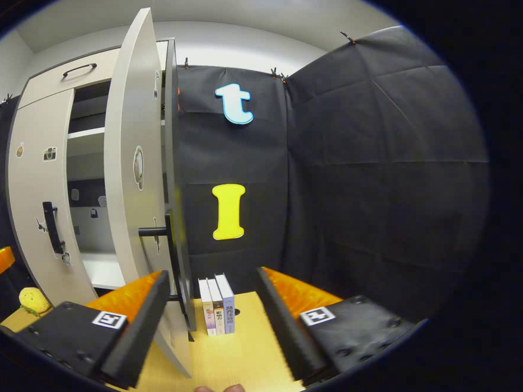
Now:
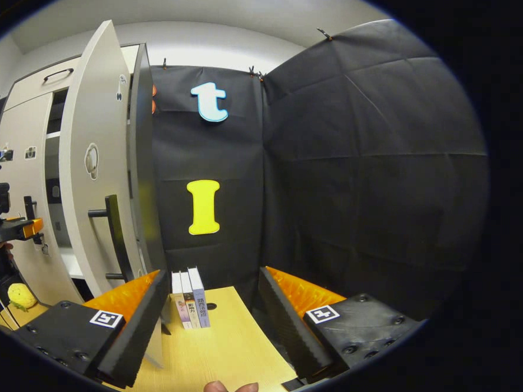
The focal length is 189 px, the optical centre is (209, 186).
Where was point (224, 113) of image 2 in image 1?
[249, 115]
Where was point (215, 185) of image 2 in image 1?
[241, 189]
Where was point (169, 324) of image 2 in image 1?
[194, 331]
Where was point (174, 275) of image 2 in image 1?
[201, 282]
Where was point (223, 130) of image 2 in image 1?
[248, 133]
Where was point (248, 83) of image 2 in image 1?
[271, 85]
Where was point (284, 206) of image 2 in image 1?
[309, 211]
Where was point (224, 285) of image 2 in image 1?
[245, 290]
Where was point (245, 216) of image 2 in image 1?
[269, 221]
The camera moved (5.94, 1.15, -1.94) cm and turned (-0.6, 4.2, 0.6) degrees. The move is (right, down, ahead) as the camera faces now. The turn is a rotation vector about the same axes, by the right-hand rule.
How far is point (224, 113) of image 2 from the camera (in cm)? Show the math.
In image 1: (249, 115)
Lens distortion: too large to triangulate
Depth ≈ 94.2 cm
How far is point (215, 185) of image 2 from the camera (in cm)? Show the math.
In image 1: (241, 189)
Lens distortion: small
With the camera's turn undone = (241, 189) rotated by (0.6, -4.2, -0.6) degrees = (227, 187)
Shift in x = 227 − 215 = 12 px
Pixels from centre = 227 − 209 = 18 px
Depth = (focal length × move right − pixels from centre × move ahead) ÷ shift = (189 × 5.94 − 18 × (-1.94)) ÷ 12 = (1122.66 − (-34.92)) ÷ 12 = 1157.58 ÷ 12 = 96.5 cm
